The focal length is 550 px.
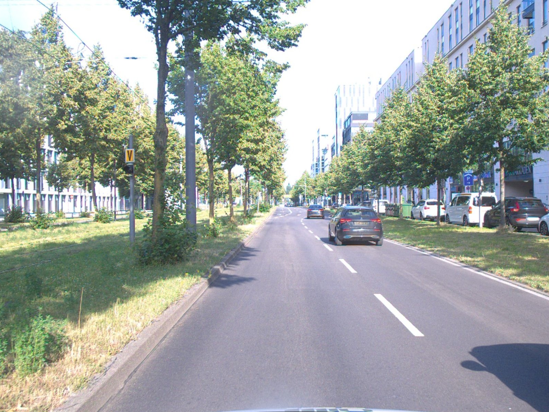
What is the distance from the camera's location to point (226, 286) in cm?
1075

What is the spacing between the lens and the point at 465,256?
50.3 ft

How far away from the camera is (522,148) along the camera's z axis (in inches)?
847

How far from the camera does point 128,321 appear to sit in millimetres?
6498

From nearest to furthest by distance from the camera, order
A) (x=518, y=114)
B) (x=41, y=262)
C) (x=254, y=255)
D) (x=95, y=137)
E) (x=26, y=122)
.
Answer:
(x=41, y=262), (x=254, y=255), (x=518, y=114), (x=26, y=122), (x=95, y=137)

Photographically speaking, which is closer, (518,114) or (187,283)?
(187,283)

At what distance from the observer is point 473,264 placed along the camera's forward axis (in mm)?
13904

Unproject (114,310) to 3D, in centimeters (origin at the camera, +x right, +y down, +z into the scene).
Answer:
(-202, 126, 714)

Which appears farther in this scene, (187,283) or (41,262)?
(41,262)

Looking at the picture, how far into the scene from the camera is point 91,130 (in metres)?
45.1

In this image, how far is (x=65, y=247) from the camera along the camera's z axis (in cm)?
2001

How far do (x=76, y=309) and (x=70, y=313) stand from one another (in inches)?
11.5

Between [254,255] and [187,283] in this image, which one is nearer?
[187,283]

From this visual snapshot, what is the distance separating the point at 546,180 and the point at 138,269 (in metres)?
42.5

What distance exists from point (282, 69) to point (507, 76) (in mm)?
12057

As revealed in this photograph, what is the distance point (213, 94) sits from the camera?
23.3 metres

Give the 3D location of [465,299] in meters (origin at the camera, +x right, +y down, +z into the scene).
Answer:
(3.21, 1.50, 9.17)

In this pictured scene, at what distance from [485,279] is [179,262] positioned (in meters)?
6.69

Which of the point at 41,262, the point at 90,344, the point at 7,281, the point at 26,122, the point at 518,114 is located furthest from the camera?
the point at 26,122

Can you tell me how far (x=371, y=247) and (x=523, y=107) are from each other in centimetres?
809

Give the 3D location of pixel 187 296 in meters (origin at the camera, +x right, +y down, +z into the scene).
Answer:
(-1.33, 1.32, 8.56)

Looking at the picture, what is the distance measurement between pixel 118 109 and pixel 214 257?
30.3 metres

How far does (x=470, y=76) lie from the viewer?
21.8m
